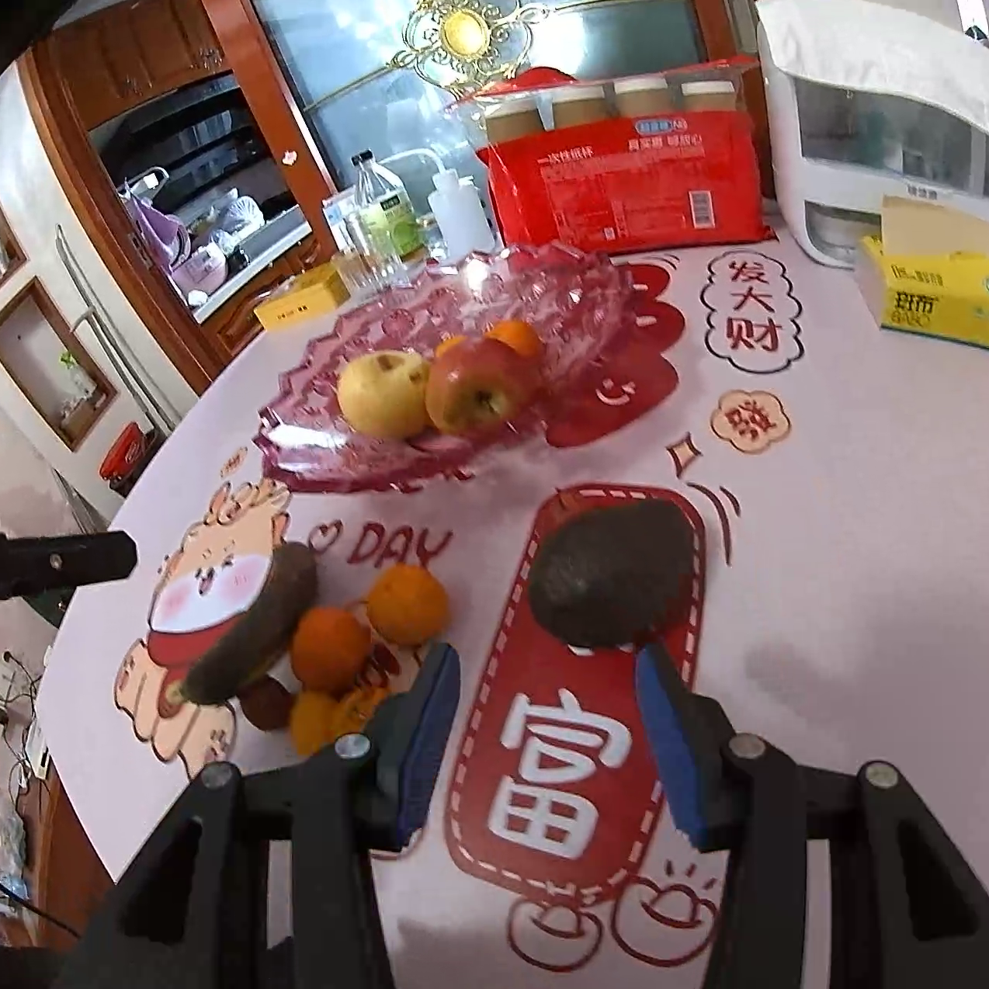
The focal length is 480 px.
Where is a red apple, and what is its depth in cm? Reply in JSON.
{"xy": [483, 383], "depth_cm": 26.6}
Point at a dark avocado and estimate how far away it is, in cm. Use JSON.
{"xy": [608, 580], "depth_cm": 17.3}
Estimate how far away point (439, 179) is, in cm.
46.1
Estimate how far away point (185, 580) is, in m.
0.326
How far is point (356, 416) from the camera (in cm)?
30.6
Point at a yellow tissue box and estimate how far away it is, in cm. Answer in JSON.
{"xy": [314, 293], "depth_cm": 57.2}
